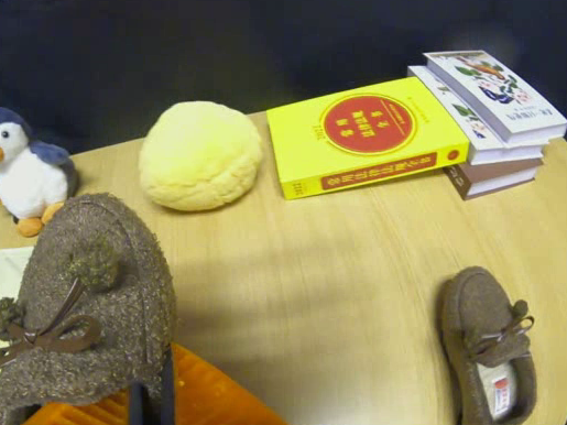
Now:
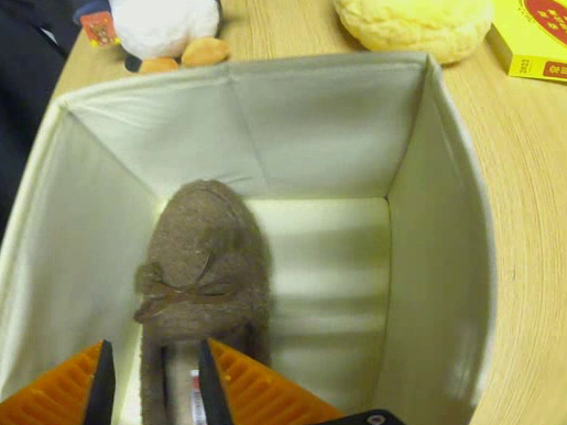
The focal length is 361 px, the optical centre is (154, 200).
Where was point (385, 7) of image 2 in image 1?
[154, 176]
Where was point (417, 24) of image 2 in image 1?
[177, 186]
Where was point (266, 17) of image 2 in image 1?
[109, 176]
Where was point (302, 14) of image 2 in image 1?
[132, 174]
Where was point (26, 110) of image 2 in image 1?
out of view
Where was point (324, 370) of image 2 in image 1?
hidden
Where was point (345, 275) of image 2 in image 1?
hidden
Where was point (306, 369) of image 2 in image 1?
hidden
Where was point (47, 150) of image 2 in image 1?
out of view
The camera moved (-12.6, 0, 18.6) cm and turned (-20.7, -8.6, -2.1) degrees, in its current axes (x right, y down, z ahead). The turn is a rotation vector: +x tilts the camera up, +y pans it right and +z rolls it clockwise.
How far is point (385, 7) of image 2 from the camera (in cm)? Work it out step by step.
Match in image 1: (154, 176)
Lens distortion: too large to triangulate
Depth ≈ 22.1 cm
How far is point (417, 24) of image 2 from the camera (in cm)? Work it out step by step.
Match in image 1: (177, 186)
Lens distortion: too large to triangulate
Depth ≈ 21.2 cm
